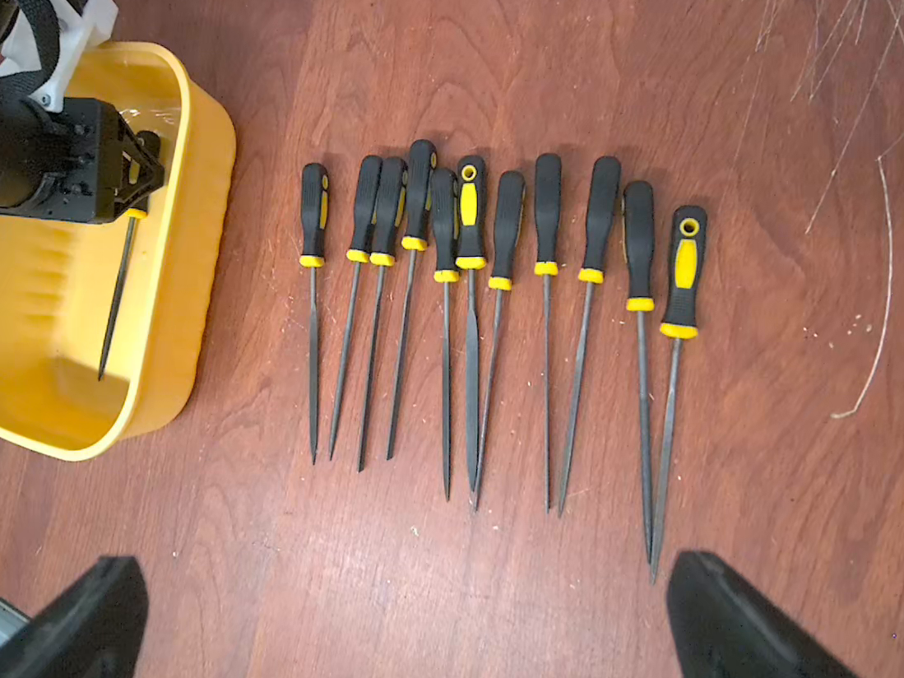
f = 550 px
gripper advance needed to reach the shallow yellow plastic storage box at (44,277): 310 mm
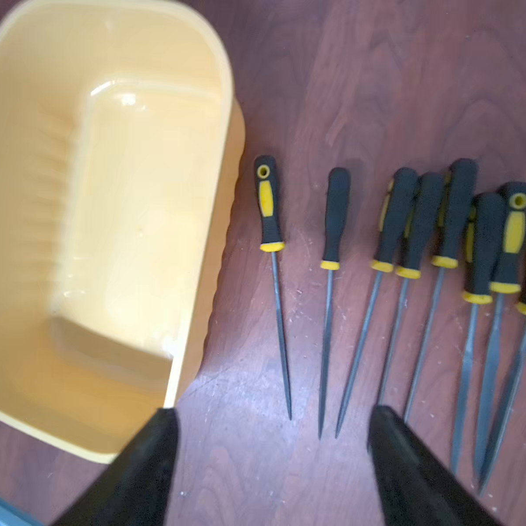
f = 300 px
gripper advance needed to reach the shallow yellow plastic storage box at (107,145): 177 mm
